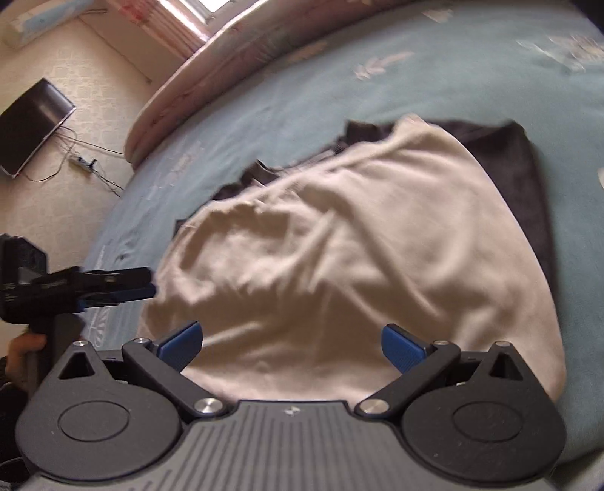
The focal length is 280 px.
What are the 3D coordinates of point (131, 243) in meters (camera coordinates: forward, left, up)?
(0.631, 0.405, 0.044)

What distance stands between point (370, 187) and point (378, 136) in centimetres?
10.4

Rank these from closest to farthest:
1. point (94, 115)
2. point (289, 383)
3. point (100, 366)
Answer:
point (100, 366)
point (289, 383)
point (94, 115)

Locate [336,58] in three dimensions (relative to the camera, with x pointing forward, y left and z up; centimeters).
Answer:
(50.1, -9.9, 44.5)

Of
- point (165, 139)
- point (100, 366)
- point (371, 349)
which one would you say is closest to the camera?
point (100, 366)

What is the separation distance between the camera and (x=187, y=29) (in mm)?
1687

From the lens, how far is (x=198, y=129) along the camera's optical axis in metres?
0.80

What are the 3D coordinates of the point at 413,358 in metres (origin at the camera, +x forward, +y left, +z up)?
(0.098, -0.048, -0.039)

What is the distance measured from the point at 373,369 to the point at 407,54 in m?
0.48

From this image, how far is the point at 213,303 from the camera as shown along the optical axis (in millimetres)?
276

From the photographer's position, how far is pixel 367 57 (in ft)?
1.39

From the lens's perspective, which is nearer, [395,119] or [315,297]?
[315,297]

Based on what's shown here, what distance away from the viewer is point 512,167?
0.16 m

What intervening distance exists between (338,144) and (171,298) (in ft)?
0.89

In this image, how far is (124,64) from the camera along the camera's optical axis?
180.2 centimetres

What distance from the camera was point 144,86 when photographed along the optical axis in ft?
6.62

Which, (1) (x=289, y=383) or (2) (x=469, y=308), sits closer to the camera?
(2) (x=469, y=308)

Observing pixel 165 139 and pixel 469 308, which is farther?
pixel 165 139

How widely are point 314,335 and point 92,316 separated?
0.66 meters

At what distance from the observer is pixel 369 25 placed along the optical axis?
538 mm

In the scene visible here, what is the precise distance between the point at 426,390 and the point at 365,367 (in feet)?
0.35

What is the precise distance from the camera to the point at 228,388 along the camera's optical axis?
0.23 m

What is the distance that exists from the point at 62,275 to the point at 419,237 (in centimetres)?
28.4
